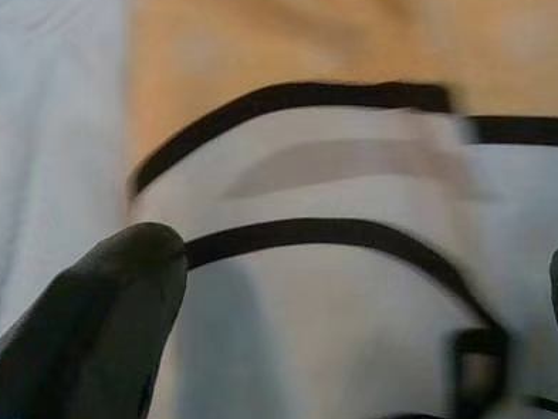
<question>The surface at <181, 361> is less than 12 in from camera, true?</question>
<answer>Yes</answer>
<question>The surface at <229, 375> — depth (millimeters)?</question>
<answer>123 mm</answer>
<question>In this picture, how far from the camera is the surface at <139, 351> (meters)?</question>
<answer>0.083 m</answer>
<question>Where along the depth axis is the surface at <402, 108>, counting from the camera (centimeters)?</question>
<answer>13.3 cm</answer>
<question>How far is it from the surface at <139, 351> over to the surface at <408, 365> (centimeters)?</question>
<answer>6.4 cm</answer>
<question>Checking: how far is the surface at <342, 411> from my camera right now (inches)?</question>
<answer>4.8 in</answer>
